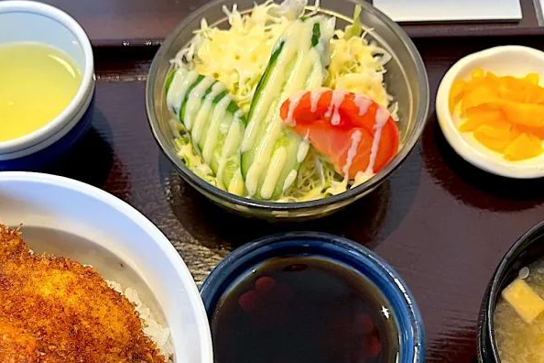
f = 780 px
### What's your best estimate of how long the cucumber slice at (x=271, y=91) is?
8.2 cm

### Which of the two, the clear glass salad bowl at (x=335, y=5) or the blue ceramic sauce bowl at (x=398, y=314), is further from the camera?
the clear glass salad bowl

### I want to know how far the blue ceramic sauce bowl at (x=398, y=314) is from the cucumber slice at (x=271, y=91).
11.1 cm

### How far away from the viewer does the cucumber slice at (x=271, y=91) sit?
34.2 cm

